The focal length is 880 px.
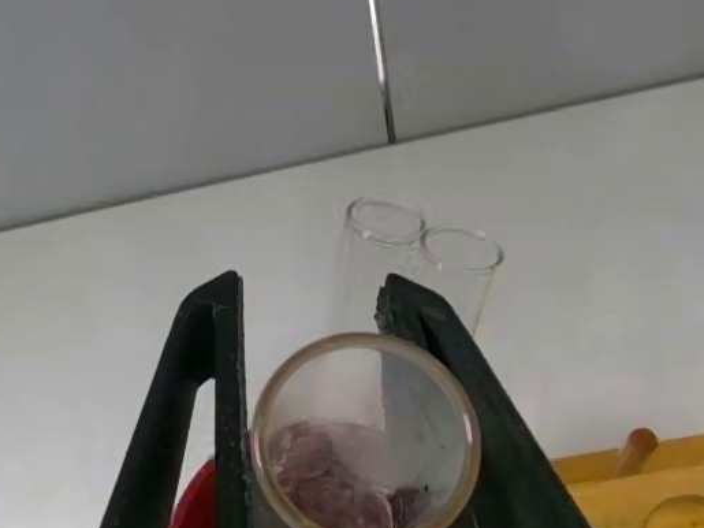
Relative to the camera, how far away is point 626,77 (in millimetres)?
399

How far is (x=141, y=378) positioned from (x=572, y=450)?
0.175 m

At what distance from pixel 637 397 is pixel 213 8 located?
211 millimetres

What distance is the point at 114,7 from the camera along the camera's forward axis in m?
0.317

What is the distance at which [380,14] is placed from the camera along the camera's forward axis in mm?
342

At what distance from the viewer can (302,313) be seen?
37.3 centimetres

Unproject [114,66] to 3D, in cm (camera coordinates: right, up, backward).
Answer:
(-9.3, 7.7, -34.1)

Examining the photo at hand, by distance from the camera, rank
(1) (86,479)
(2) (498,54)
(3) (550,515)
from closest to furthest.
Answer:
(3) (550,515), (1) (86,479), (2) (498,54)

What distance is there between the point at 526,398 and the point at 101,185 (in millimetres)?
209

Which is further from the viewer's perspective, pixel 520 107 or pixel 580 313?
pixel 520 107

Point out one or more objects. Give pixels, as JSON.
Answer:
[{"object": "emptied red tube", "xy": [362, 464]}]

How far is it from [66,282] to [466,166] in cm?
18.8

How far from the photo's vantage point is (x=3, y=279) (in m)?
0.403

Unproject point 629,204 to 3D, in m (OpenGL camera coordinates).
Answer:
(0.111, 0.023, -0.380)

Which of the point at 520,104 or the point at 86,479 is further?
the point at 520,104

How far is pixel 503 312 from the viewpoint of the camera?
362 millimetres

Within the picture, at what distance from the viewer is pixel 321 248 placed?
0.388 meters

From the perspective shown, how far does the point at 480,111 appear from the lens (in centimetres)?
40.2
